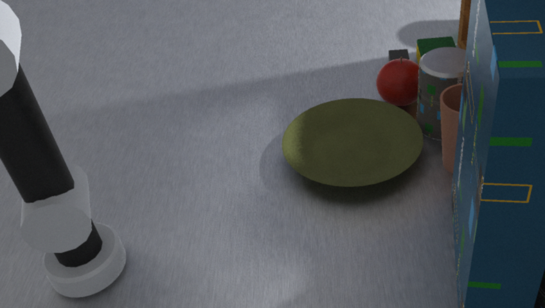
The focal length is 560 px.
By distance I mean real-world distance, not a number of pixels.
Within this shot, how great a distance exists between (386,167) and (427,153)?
0.221 ft

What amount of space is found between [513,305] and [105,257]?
0.434 m

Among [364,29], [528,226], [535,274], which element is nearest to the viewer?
[528,226]

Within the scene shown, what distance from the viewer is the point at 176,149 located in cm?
84.5

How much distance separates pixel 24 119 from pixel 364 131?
466 mm

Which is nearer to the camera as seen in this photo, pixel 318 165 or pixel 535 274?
pixel 535 274

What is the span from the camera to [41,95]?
101.6 centimetres

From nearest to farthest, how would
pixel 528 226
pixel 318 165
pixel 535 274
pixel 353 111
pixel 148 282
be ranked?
1. pixel 528 226
2. pixel 535 274
3. pixel 148 282
4. pixel 318 165
5. pixel 353 111

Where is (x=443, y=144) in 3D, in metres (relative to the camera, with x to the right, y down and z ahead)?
(0.218, -0.012, 0.715)

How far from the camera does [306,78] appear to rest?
0.947 meters

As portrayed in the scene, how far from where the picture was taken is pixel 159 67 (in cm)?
104.1

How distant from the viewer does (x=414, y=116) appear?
83.1cm

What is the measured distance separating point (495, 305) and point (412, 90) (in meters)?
0.379

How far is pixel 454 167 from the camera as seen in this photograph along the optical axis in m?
0.663

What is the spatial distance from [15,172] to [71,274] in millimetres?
147

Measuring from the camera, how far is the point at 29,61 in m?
1.124

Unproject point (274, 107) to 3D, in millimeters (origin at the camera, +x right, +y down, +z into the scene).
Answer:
(4, -74, 895)

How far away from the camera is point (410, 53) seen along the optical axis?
3.166ft

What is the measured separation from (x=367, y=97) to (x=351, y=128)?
86 mm

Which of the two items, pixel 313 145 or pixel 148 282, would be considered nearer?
pixel 148 282

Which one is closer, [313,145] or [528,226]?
[528,226]

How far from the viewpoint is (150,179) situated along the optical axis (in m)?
0.799

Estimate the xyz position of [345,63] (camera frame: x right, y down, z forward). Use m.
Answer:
(0.126, -0.157, 0.968)
